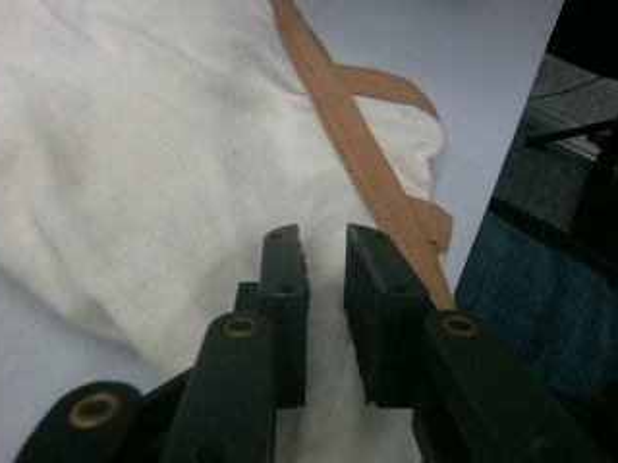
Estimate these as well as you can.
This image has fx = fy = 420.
depth check: the surface at (476,359) beyond the cloth at (122,164)? Answer: no
is the camera less than 90 millimeters away from the strap at (344,116) Answer: no
Please compare the surface at (532,26) and the surface at (203,354) and say which is nearer to the camera. Answer in a sentence. Answer: The closer one is the surface at (203,354).
Which one is more in the foreground, the surface at (559,126) or the surface at (28,163)? Answer in a sentence. Answer: Pretty sure it's the surface at (28,163).
What is the depth value of the surface at (433,280)? Answer in a sentence. Answer: Its depth is about 117 millimeters.
distance the strap at (344,116) and the cloth at (122,164)
Tell me briefly. Answer: Roughly 71 millimeters.
Checking: how far is the surface at (136,332) from my camera right now? Tell me briefly. Answer: Roughly 91 millimeters from the viewpoint.
